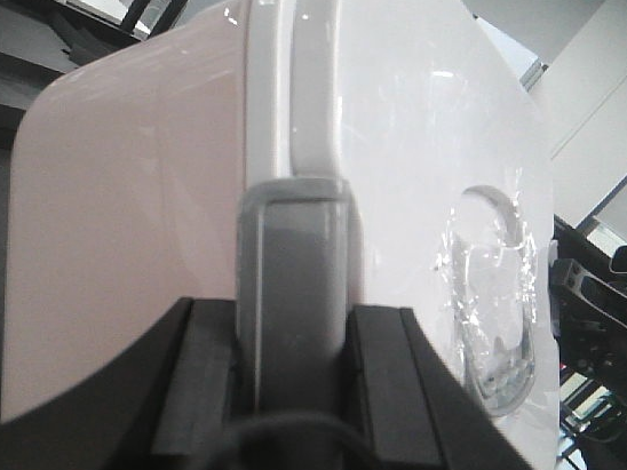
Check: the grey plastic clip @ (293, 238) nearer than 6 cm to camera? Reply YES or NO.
NO
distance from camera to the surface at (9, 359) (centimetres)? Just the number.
21.1
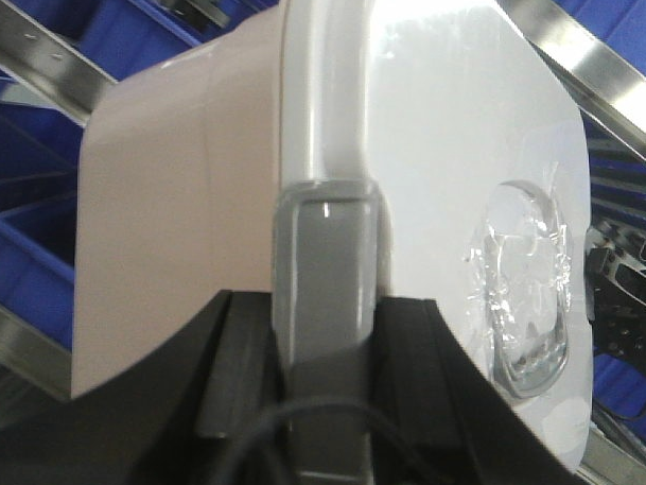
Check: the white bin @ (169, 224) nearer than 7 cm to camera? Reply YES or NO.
NO
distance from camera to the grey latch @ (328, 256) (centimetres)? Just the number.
10.2
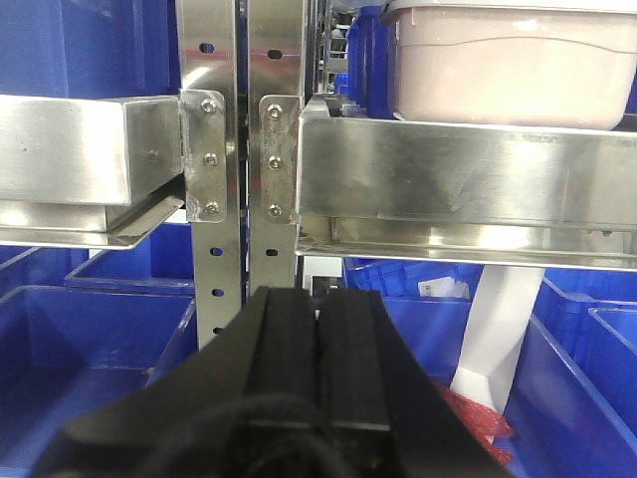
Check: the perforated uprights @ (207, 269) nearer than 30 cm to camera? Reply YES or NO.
NO
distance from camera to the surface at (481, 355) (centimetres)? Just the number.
93.8
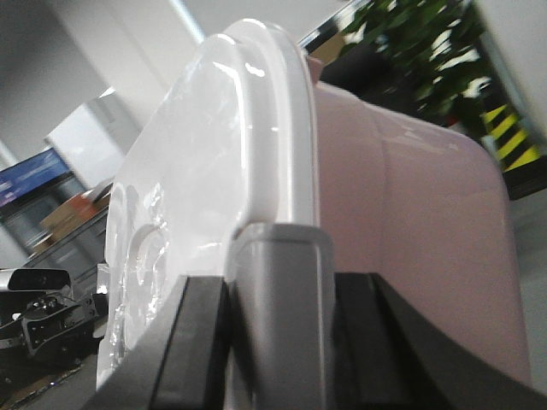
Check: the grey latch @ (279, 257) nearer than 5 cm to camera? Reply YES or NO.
NO
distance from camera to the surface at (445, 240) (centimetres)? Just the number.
19.4
